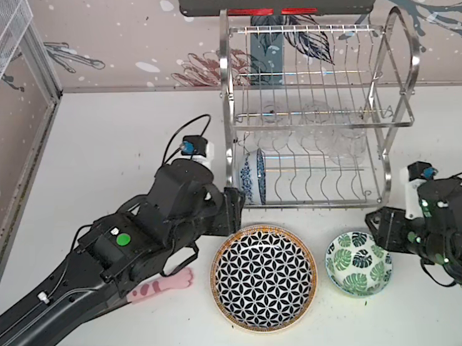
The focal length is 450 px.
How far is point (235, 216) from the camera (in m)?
0.67
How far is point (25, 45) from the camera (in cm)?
113.8
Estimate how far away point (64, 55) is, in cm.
119.9
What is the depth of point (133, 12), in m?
1.10
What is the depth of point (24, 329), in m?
0.44
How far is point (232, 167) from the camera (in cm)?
90.6
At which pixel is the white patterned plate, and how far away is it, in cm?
(264, 278), 87.7 cm
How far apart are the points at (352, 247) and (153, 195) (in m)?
0.48
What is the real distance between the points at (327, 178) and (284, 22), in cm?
41.0
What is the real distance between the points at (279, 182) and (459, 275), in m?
0.46
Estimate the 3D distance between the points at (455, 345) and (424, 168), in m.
0.36
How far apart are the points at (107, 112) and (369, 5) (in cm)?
72.1
